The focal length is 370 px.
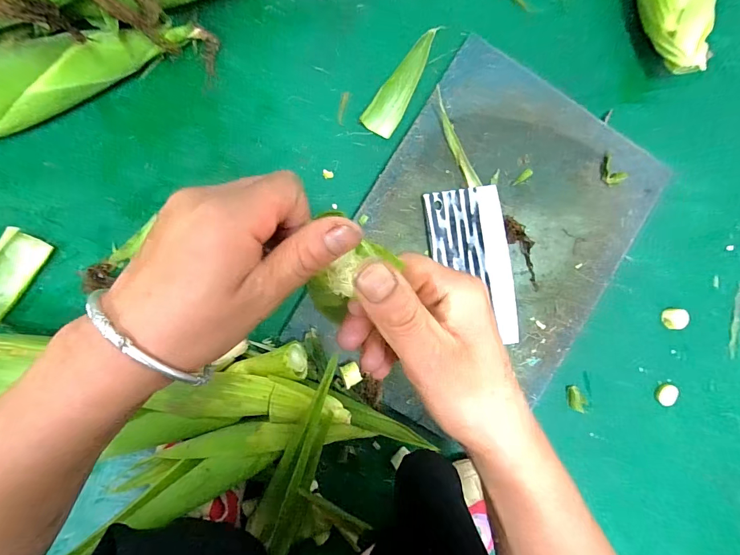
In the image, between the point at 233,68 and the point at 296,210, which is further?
the point at 233,68

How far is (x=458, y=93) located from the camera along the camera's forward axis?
453 millimetres

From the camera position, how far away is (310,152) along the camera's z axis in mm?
454

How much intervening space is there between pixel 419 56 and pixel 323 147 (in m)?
0.163

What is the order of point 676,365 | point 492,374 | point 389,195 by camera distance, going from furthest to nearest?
point 676,365 > point 389,195 > point 492,374

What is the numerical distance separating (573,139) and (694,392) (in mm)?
372

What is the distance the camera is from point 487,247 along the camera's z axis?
449 millimetres

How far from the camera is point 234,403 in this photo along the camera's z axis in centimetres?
37.9

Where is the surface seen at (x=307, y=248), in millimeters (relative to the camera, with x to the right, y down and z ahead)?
(-27, -13, 164)

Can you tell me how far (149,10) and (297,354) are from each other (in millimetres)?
387

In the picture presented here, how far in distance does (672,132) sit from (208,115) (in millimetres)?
605

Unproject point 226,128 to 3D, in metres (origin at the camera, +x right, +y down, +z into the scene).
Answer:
(-0.170, -0.177, 0.446)

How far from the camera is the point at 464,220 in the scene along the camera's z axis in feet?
1.460

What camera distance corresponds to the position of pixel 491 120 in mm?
456

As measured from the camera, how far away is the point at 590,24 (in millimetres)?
485

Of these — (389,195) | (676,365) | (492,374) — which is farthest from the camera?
(676,365)

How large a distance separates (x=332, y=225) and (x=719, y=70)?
2.124ft

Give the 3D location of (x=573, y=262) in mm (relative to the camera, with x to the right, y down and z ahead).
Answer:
(254, -18, 468)

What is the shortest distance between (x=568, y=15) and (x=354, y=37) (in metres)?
0.279

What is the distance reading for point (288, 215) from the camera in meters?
0.174

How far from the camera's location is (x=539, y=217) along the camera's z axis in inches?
18.26

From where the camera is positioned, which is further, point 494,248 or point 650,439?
point 650,439
